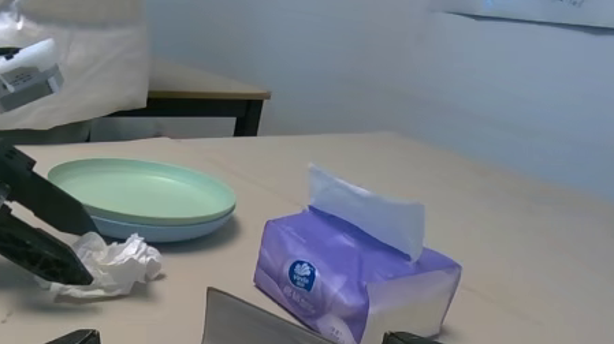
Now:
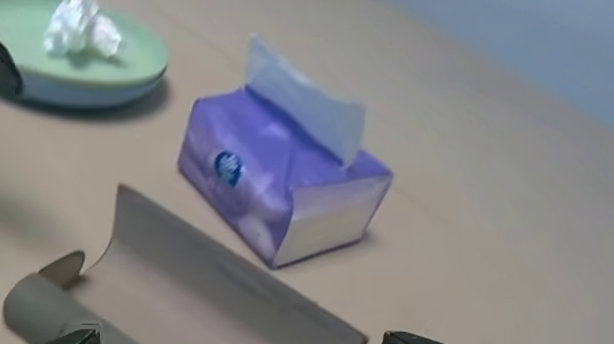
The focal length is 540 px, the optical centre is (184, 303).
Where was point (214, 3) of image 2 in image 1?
[267, 157]
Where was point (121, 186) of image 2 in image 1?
[208, 288]
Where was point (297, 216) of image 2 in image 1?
[373, 308]
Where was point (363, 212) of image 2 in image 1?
[437, 305]
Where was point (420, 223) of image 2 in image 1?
[498, 317]
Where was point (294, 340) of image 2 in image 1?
out of view
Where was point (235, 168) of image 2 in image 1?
[309, 273]
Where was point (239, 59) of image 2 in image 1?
[297, 196]
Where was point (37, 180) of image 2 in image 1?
[131, 300]
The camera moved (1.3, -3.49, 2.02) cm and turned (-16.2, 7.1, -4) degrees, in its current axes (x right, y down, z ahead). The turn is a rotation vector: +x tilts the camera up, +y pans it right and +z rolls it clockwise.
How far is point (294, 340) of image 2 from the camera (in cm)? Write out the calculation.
Match in image 1: out of view, so can't triangulate
Depth by eye ≈ 27.4 cm
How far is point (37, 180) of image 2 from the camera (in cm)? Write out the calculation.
Match in image 1: (131, 300)
Lens distortion: small
Corrected for the turn = (131, 300) rotated by (16.2, -7.1, 4) degrees = (64, 135)
Parallax in y = 135 - 180 = -45 px
Pixels from centre = 135 - 303 = -168 px
Depth = (focal length * move down - pixels from centre * move ahead) / parallax = (540 * (-3.49) - (-168) * 2.02) / (-45) = (-1884.6 - (-339.36)) / (-45) = -1545.24 / (-45) = 34.3 cm
